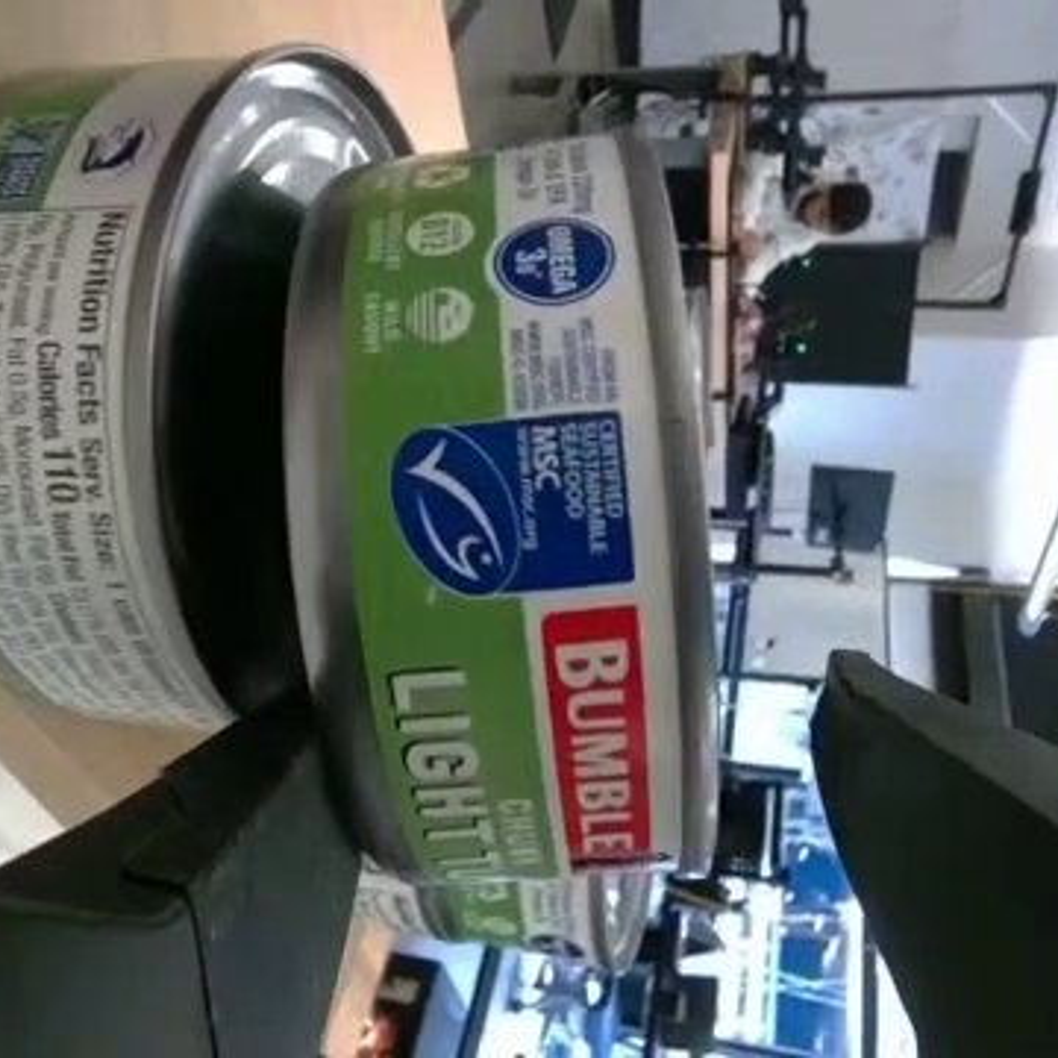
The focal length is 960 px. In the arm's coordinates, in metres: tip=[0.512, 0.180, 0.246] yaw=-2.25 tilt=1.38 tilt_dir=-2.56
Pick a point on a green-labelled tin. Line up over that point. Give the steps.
Green-labelled tin: pixel (495, 501)
Going straight down, the gripper lands at: (201, 645)
Error right in the image ≈ -0.009 m (as if seen from straight overhead; perspective puts the point's pixel right of the landing spot)
Error up in the image ≈ 0.034 m
Image right, in the arm's axes = (cos(yaw), sin(yaw)) = (cos(-2.25), sin(-2.25)) = (-0.628, -0.778)
Image up, in the arm's axes = (-sin(yaw), cos(yaw)) = (0.778, -0.628)
Move = error right * image right + error up * image up = -0.009 * (-0.628, -0.778) + 0.034 * (0.778, -0.628) = (0.032, -0.014) m
Target = tip + move = (0.512, 0.180) + (0.032, -0.014) = (0.544, 0.166) m
Length of the move = sqrt(0.032^2 + (-0.014)^2) = 0.035 m
Lined up already (within 0.02 m)? 0.035 >= 0.02, so no
